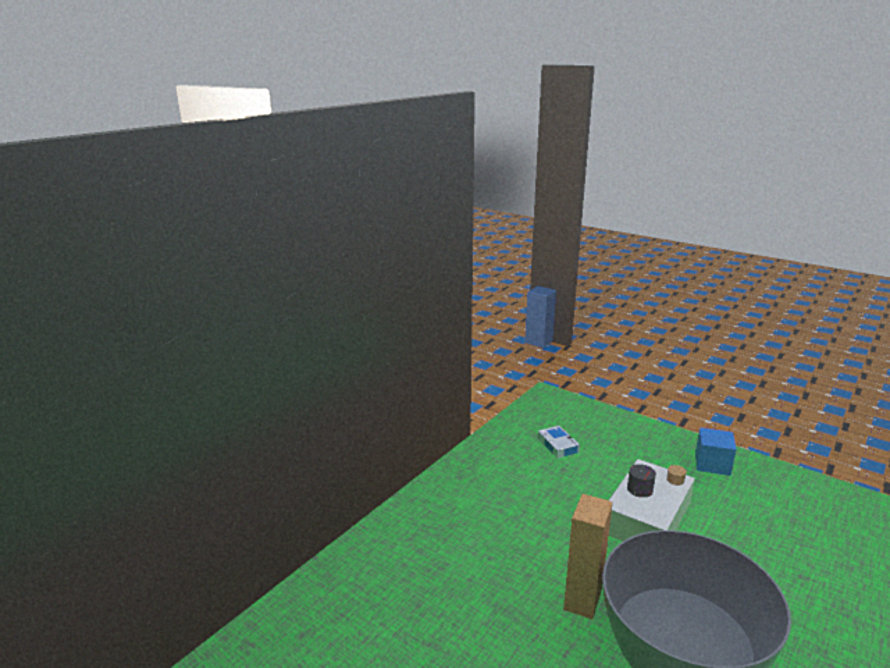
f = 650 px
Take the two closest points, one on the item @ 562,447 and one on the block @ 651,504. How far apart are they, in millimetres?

about 109 mm

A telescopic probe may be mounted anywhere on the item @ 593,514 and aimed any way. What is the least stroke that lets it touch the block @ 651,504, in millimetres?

about 103 mm

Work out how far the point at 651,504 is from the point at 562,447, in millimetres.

about 206 mm

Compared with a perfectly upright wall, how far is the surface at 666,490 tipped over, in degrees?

about 88 degrees

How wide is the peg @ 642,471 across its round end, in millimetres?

about 37 mm

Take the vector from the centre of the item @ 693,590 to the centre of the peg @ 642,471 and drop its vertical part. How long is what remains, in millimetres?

about 223 mm

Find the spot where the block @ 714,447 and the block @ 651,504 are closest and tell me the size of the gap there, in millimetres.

about 87 mm

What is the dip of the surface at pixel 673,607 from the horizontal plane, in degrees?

about 0 degrees

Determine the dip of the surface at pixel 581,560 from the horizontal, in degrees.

about 90 degrees

